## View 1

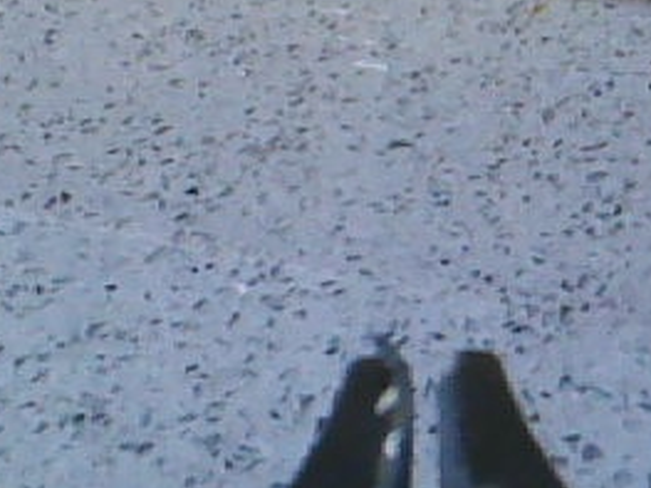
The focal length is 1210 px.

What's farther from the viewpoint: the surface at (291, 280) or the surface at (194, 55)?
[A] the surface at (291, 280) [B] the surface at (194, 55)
[B]
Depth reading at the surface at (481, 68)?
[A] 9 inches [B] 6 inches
[A]
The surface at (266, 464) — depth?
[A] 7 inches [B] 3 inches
[A]
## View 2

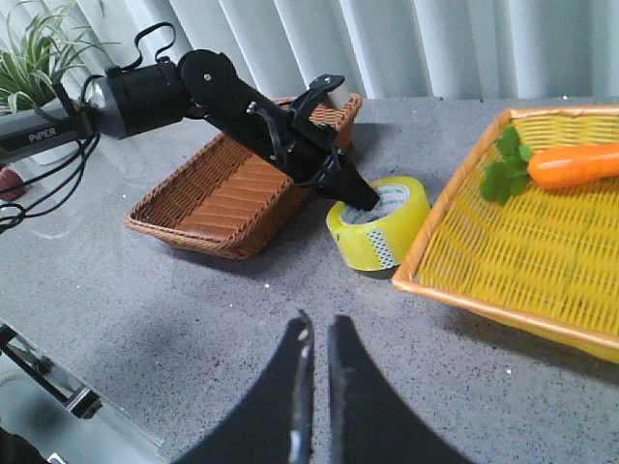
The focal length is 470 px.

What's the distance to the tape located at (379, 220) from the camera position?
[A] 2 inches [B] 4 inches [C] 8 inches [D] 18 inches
[D]
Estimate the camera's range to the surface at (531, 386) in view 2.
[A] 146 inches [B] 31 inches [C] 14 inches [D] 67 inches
[C]
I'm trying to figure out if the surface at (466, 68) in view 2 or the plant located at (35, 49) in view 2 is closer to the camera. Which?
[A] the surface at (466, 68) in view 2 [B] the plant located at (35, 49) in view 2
[A]
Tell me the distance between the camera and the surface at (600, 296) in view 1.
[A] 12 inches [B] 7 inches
[B]
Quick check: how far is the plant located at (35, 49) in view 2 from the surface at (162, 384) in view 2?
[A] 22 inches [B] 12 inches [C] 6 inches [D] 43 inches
[D]
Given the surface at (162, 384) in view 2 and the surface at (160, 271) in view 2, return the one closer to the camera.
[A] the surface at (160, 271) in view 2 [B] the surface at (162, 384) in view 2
[B]
